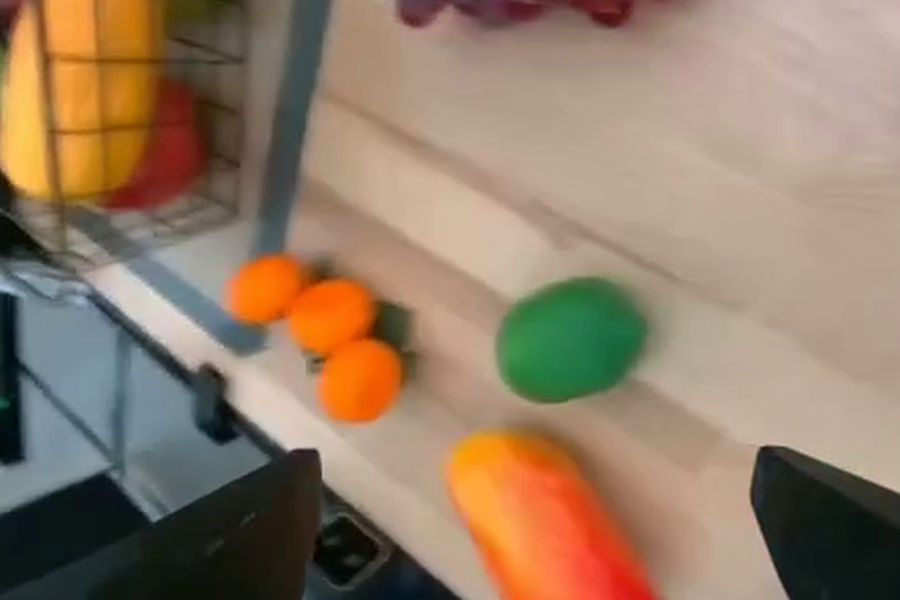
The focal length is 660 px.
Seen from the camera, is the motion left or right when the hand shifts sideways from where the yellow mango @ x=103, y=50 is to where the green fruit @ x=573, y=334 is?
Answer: right
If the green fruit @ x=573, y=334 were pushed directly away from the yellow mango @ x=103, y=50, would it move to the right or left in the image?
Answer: right
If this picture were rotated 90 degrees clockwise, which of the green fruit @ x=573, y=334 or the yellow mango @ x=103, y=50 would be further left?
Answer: the green fruit
